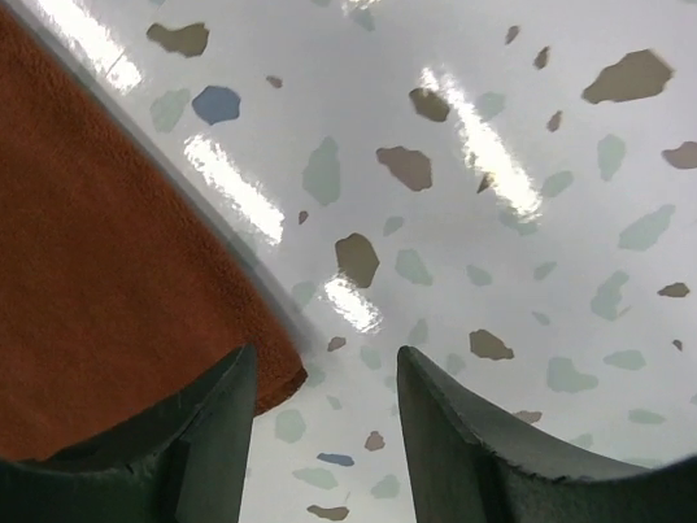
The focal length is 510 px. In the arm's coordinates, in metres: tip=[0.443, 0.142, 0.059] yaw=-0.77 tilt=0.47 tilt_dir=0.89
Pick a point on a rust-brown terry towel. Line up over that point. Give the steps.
Rust-brown terry towel: at (73, 292)
Spot straight below the gripper: (331, 292)
Offset right in the image ≈ -0.098 m
Offset up in the image ≈ -0.002 m
Image right, in the arm's axes = (cos(yaw), sin(yaw)) = (cos(-0.77), sin(-0.77)) = (0.718, -0.696)
Image up, in the arm's axes = (-sin(yaw), cos(yaw)) = (0.696, 0.718)
Move = offset right × image right + offset up × image up = -0.098 × (0.718, -0.696) + (-0.002) × (0.696, 0.718) = (-0.072, 0.067) m
Goal = tip + move = (0.443, 0.142) + (-0.072, 0.067) = (0.371, 0.209) m
Distance to move = √((-0.072)² + 0.067²) = 0.098 m
Lined up before the move (within 0.02 m)? 0.098 ≥ 0.02, so no
